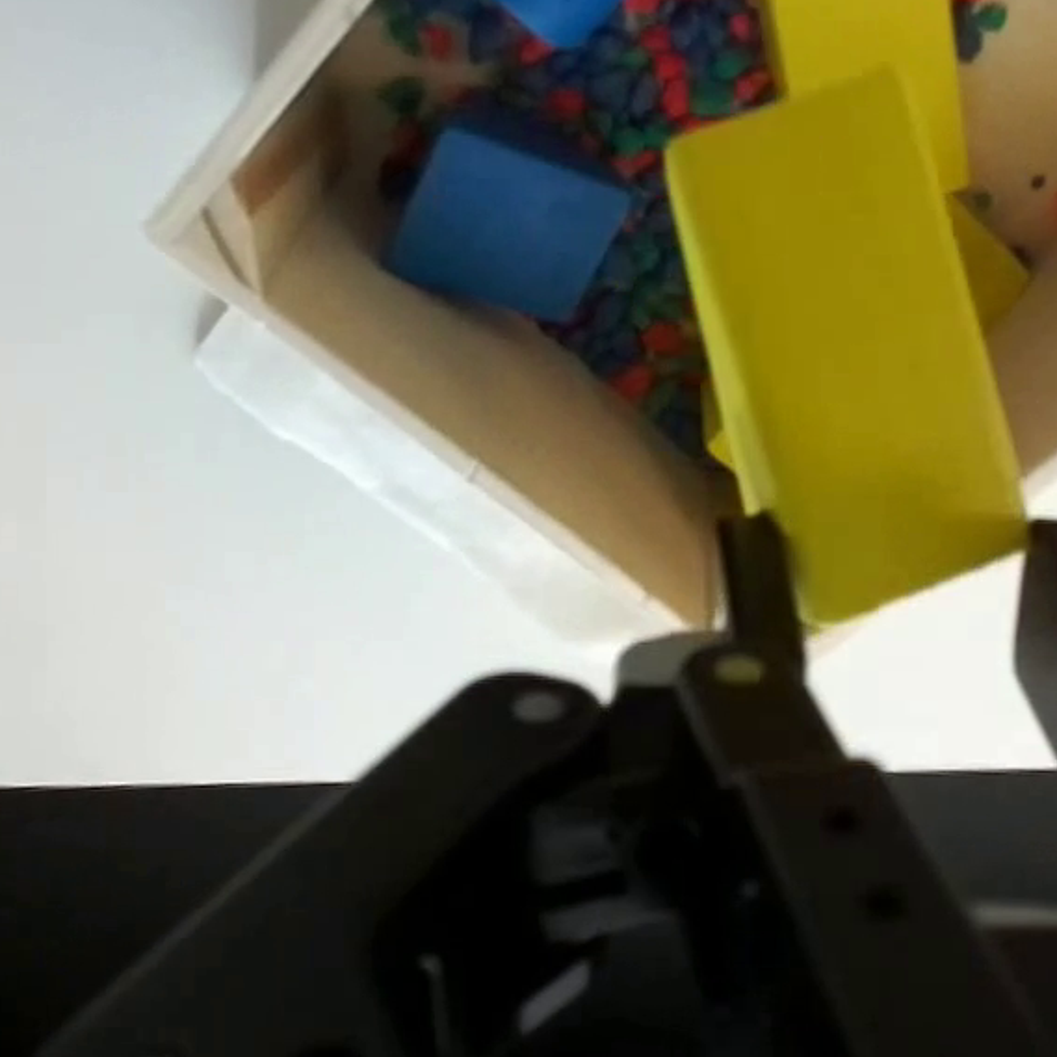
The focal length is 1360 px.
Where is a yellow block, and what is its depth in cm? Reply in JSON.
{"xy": [875, 465], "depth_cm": 16.4}
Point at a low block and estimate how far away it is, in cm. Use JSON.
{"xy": [513, 214], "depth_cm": 24.9}
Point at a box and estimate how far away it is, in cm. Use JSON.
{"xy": [422, 387], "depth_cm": 23.3}
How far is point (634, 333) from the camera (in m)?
0.28
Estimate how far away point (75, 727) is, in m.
0.35
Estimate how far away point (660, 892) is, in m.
0.12
